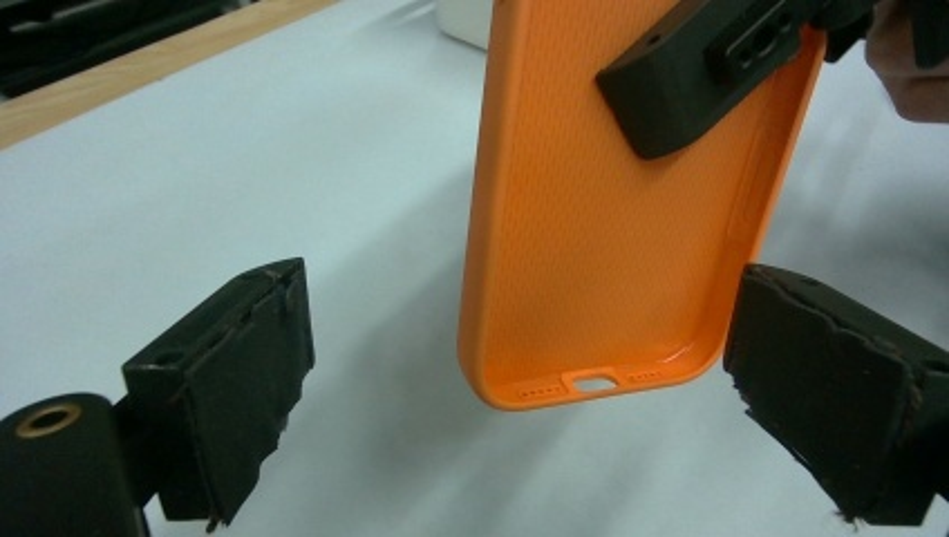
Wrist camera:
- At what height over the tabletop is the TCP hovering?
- ~103 mm
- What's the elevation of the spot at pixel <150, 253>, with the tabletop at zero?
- ~0 mm
